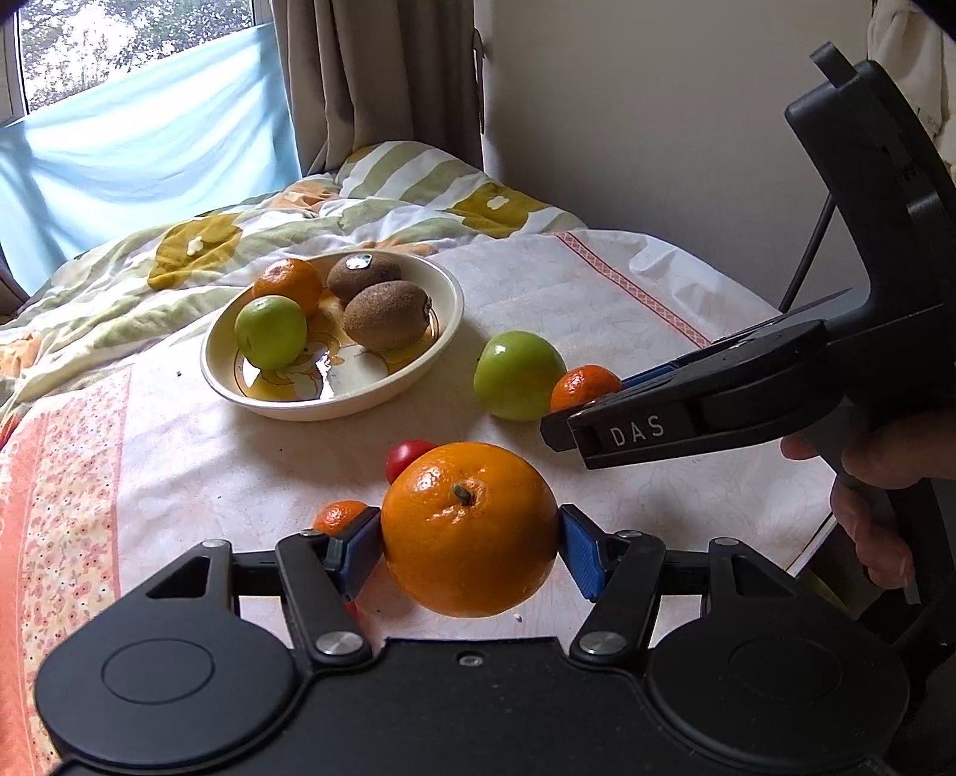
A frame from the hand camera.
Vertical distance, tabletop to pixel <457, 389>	0.0 centimeters
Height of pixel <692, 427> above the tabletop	12.9 centimeters
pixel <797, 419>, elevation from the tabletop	14.3 centimeters
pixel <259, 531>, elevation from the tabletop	0.0 centimeters
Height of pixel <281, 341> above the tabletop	3.3 centimeters
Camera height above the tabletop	20.7 centimeters
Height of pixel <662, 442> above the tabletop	11.9 centimeters
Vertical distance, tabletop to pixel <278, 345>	3.2 centimeters
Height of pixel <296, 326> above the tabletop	3.6 centimeters
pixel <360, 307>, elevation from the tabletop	4.2 centimeters
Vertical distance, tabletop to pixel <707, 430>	12.9 centimeters
